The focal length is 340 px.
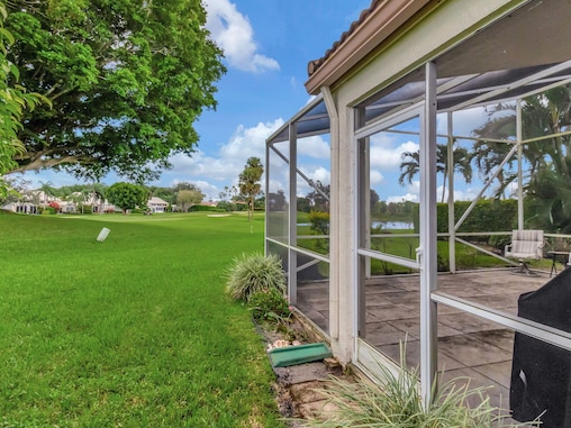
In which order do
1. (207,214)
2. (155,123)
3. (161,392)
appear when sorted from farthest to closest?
(207,214) > (155,123) > (161,392)

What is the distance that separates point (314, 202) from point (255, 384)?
102 inches

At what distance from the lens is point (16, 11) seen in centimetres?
984

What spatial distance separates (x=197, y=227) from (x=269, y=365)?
22599 millimetres

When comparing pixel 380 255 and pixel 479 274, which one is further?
pixel 479 274

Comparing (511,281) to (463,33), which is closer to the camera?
(463,33)

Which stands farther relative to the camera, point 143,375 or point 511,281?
point 511,281

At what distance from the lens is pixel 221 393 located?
2.96 m

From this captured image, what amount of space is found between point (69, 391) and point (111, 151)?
12.2m

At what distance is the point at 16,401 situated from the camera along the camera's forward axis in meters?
2.91

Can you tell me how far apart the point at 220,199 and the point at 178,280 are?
48.0 metres

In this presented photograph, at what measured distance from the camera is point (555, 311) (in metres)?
1.71

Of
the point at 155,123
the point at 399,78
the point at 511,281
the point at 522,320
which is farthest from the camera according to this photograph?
the point at 155,123

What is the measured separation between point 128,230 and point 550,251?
1872 centimetres

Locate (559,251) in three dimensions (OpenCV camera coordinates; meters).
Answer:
(5.23, 0.71, 6.39)

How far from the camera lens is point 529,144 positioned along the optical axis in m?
6.85

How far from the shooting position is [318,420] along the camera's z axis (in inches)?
88.0

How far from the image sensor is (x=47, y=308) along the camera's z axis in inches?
217

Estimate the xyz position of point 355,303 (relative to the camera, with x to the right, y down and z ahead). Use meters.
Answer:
(0.65, 0.83, 3.15)

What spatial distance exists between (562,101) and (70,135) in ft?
49.7

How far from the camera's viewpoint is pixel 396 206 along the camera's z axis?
332 cm

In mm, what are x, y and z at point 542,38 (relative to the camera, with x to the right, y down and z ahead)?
(1551, -1057, 2041)

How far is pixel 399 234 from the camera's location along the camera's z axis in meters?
3.24
